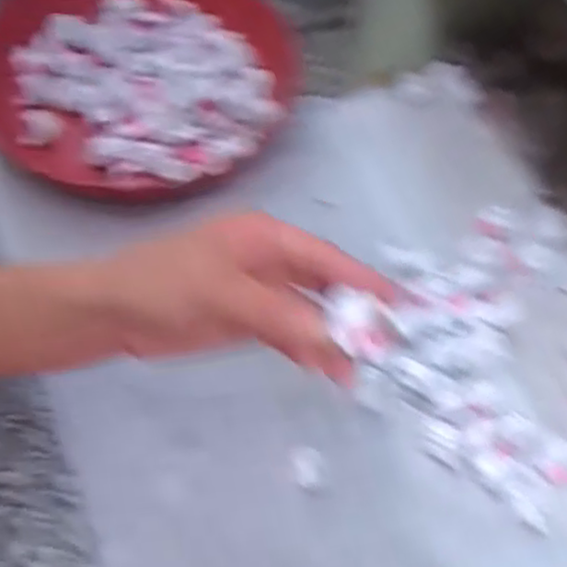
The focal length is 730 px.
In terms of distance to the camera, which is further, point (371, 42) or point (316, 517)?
point (371, 42)

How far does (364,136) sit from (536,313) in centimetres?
19.2

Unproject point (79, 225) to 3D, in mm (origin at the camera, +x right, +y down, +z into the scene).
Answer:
(-145, -41, 522)

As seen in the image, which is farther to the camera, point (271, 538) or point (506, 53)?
point (506, 53)

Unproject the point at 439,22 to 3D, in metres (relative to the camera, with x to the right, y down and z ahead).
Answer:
(0.136, -0.228, 0.633)

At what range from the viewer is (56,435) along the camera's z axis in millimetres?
448

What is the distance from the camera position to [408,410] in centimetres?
45.8

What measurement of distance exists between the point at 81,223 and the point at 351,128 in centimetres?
22.0

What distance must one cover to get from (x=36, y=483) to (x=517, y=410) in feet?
0.964

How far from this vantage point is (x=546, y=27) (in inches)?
23.56

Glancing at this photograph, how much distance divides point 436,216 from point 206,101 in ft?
0.636

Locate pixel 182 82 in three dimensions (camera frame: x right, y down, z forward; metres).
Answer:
(-0.078, -0.156, 0.564)

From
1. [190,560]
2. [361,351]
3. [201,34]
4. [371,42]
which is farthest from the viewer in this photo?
[371,42]

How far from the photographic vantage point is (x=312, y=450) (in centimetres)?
43.7

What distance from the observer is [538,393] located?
18.11 inches

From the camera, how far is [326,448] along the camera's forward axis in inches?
17.32

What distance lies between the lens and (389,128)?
0.576 m

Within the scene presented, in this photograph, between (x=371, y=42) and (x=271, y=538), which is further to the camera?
(x=371, y=42)

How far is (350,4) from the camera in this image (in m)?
0.699

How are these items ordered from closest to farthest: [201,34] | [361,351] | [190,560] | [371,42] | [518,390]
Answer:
[361,351] < [190,560] < [518,390] < [201,34] < [371,42]

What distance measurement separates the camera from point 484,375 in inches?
18.61

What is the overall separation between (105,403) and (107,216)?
0.457ft

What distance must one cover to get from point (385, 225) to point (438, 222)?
0.125ft
